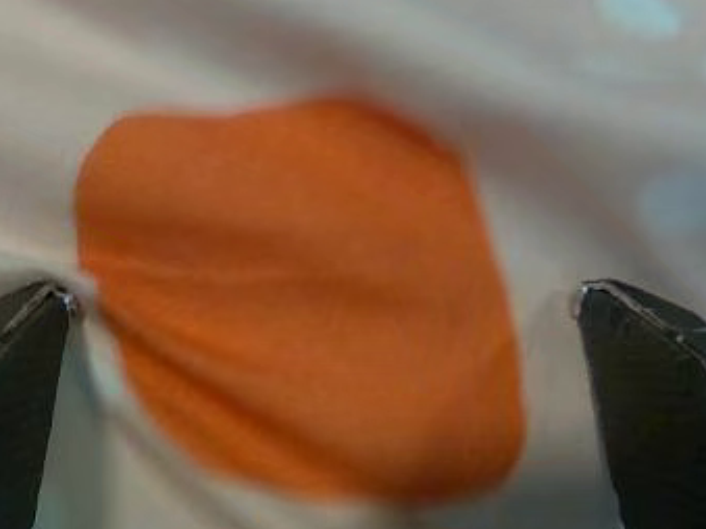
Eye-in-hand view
The actual distance between point (42, 267) and point (446, 378) is close to 5.4 centimeters.
The range from the camera to point (448, 194) is 11.3 centimeters.
Point (669, 230) is at a depth of 10.2 centimeters.
The estimated depth of point (446, 378) from the camera is 11.1 centimeters.
The camera's distance to point (117, 273) comes out to 10.9 centimeters.
The camera is separated from point (42, 267) by 10.8 centimeters.
Point (267, 290) sits 10.9 centimeters from the camera.
